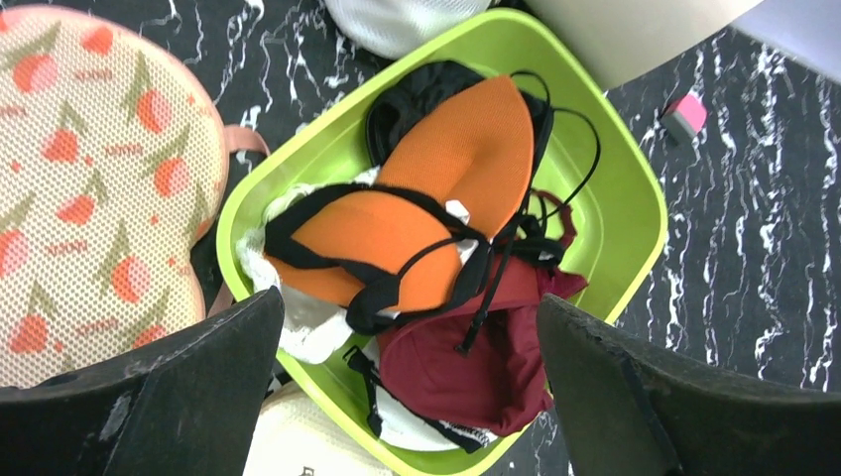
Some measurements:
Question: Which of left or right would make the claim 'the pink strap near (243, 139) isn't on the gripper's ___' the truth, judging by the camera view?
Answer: right

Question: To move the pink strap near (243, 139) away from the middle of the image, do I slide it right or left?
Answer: left

